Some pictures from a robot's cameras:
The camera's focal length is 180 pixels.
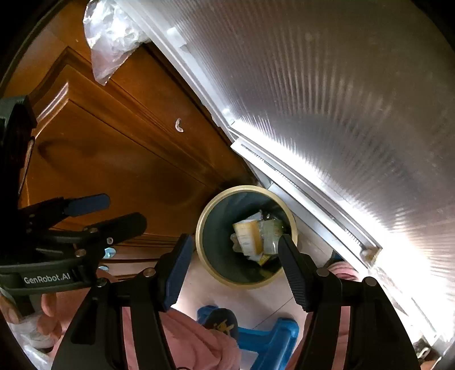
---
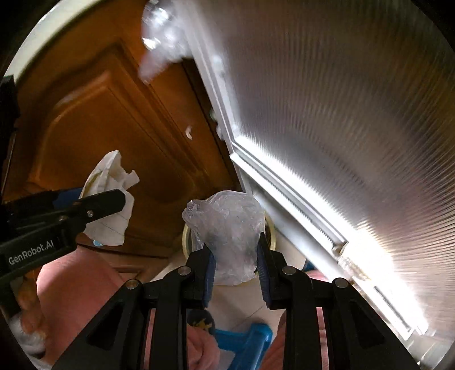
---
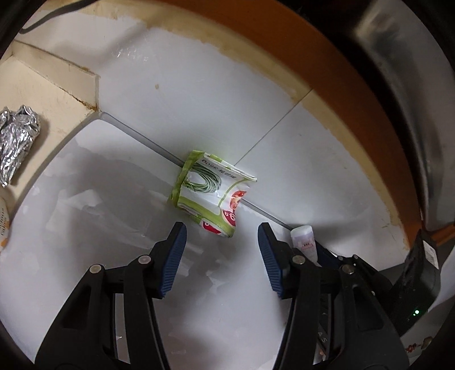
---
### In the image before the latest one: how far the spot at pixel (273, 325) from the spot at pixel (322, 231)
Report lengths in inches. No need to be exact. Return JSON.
{"value_in": 19}

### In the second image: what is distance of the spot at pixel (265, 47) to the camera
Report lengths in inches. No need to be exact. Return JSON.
{"value_in": 4}

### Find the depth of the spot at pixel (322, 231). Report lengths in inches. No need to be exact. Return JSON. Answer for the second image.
{"value_in": 8}

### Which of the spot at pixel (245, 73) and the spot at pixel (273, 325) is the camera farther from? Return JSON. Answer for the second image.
{"value": "spot at pixel (273, 325)"}

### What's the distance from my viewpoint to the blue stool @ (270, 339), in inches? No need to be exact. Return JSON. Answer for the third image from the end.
{"value_in": 13}

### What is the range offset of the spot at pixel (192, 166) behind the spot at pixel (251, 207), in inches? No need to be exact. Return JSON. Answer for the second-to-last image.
{"value_in": 9}

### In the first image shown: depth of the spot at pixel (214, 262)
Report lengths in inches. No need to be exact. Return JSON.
{"value_in": 16}

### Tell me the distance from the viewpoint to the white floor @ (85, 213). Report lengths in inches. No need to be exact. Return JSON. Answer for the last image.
{"value_in": 4}

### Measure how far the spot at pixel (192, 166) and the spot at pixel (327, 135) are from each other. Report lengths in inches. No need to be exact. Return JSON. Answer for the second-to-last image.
{"value_in": 11}

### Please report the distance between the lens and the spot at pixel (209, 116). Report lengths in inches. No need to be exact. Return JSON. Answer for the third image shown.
{"value_in": 5}

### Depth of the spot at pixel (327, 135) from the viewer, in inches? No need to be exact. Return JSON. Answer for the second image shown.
{"value_in": 5}

